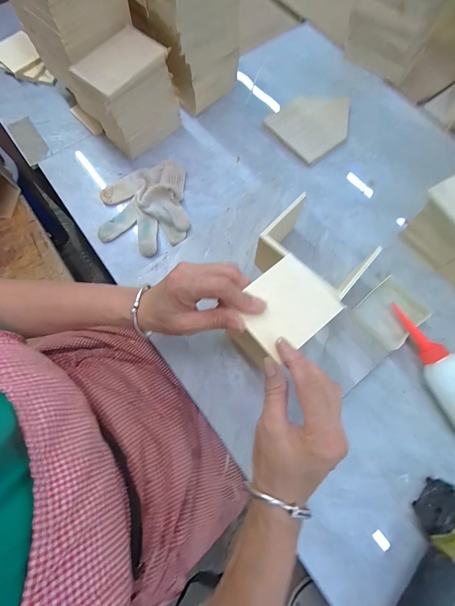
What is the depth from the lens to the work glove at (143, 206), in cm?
40.8
